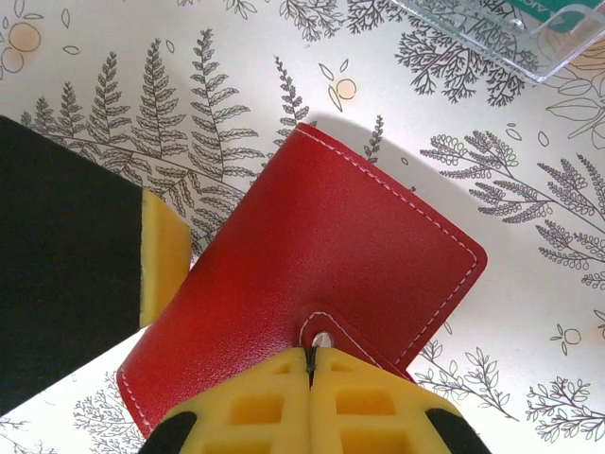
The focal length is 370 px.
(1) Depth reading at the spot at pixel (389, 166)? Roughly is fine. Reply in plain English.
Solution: It's 13 cm away.
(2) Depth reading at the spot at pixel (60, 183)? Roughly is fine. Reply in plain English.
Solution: It's 8 cm away.
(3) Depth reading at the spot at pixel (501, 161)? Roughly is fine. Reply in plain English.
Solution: It's 13 cm away.
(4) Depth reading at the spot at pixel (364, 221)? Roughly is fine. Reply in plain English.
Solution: It's 10 cm away.
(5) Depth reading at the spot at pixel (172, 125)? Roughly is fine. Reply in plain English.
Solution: It's 14 cm away.
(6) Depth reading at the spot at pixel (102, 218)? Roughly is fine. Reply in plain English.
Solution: It's 8 cm away.
